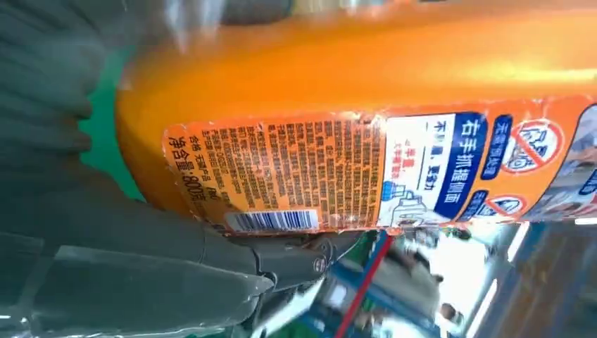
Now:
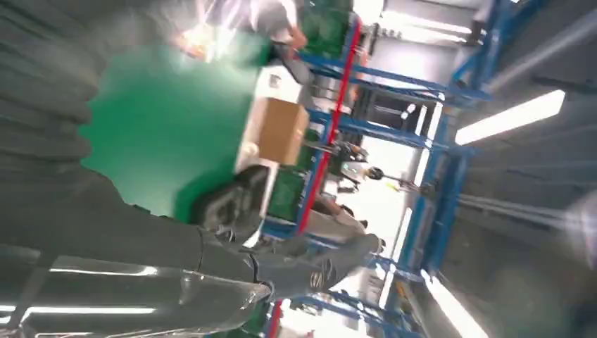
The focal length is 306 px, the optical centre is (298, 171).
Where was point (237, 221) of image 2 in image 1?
hidden
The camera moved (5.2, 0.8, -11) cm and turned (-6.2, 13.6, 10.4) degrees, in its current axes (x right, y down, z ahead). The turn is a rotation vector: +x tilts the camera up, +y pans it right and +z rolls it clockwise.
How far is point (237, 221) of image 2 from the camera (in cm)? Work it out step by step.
Same point in image 1: hidden, so can't triangulate
Depth by eye: about 92.8 cm
